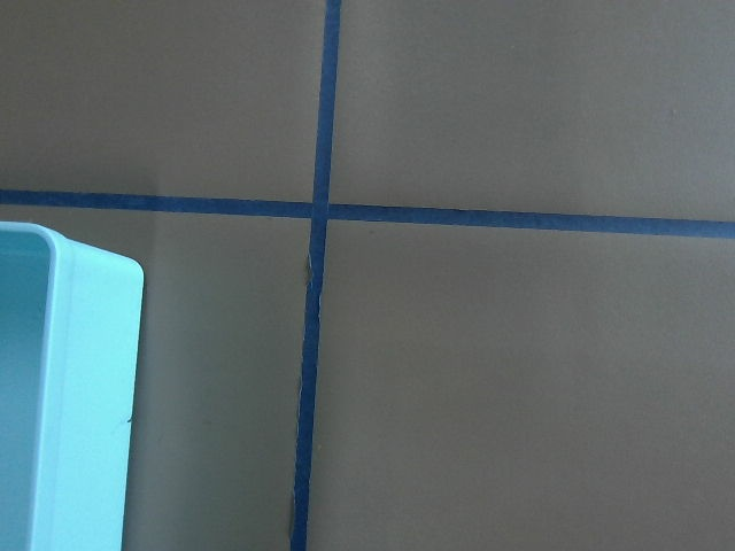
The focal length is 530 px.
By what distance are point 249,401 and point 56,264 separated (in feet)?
0.485

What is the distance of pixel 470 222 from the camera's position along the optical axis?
1.123ft

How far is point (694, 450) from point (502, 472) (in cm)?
11.9

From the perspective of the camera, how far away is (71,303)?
261 millimetres

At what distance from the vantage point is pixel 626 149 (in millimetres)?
339

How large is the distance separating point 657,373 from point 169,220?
329 mm

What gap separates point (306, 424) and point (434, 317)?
0.353 feet

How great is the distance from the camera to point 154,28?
36.0 centimetres

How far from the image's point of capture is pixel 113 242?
35.4cm

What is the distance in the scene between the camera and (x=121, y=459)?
33.2cm

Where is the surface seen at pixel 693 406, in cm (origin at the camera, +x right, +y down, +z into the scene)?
(20.2, 8.3, 33.0)

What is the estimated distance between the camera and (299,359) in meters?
0.344

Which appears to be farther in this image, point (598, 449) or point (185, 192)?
point (185, 192)

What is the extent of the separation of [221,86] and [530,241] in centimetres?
22.8

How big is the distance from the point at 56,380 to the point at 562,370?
0.929 feet

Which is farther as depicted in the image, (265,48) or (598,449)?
(265,48)

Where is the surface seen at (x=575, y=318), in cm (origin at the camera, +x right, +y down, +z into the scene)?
(13.1, 2.8, 33.6)

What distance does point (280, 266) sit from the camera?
1.141ft

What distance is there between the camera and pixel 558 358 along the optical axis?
13.21 inches

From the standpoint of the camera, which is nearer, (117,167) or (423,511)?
(423,511)

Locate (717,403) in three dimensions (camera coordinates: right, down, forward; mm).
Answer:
(217, 81, 329)
